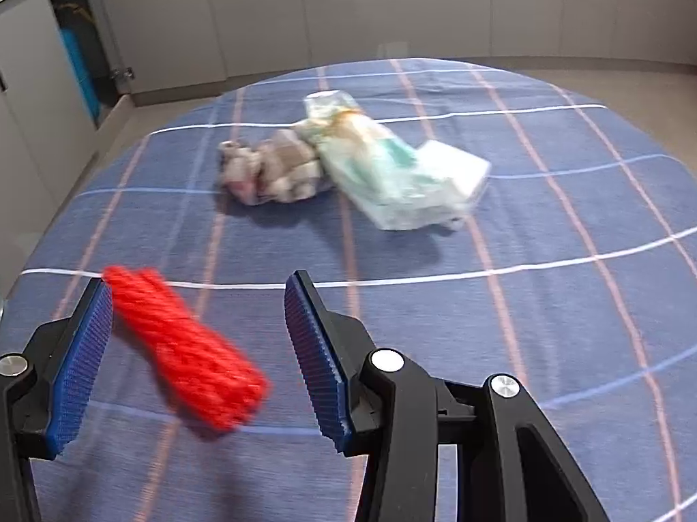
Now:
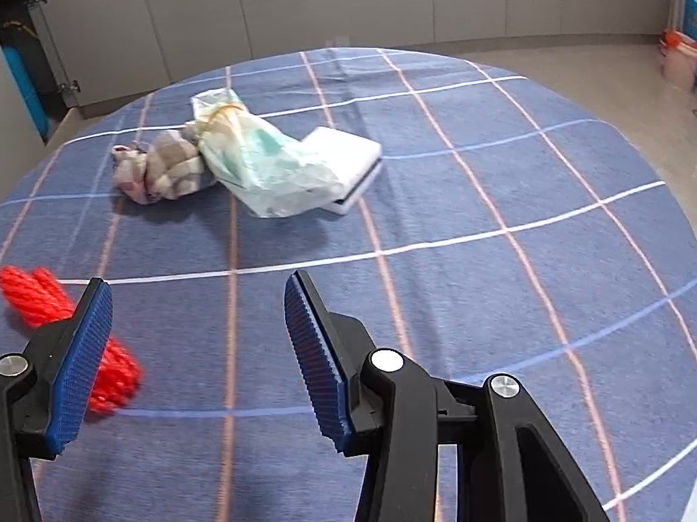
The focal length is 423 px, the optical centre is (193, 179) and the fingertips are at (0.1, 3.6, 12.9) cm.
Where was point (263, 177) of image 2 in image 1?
[400, 190]
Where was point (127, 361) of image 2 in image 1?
[253, 375]
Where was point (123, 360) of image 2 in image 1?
[249, 373]
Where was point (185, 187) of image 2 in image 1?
[303, 191]
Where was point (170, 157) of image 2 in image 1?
[288, 159]
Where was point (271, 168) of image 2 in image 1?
[406, 181]
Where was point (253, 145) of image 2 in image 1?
[385, 155]
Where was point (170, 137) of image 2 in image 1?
[286, 138]
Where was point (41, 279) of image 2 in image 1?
[151, 281]
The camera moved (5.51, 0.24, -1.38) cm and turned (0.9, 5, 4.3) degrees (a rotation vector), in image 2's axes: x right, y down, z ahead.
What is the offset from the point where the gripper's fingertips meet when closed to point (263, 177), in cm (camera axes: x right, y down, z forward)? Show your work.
Match in image 1: (400, 190)
Lens distortion: too large to triangulate
Depth ≈ 23.8 cm
Right of the camera = (x - centre x) × depth / focal length = (263 - 193) × 23.8 / 423 = 3.9 cm
Down from the camera = (y - centre y) × depth / focal length = (177 - 179) × 23.8 / 423 = -0.1 cm
From the fingertips = (right, down, depth) - fingertips = (3.9, -0.1, 23.8) - (0.1, 3.6, 12.9) = (3.8, -3.7, 10.9) cm
Is that point where the fingertips would close? no
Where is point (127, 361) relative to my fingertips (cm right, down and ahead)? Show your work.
Match in image 1: (253, 375)
Lens distortion: too large to triangulate
Depth ≈ 19.9 cm
Right of the camera ≈ -3.3 cm
Down from the camera ≈ 9.3 cm
From the fingertips = (right, down, depth) - fingertips = (-3.3, 9.3, 19.9) - (0.1, 3.6, 12.9) = (-3.4, 5.7, 7.0) cm
Is that point where the fingertips would close? no
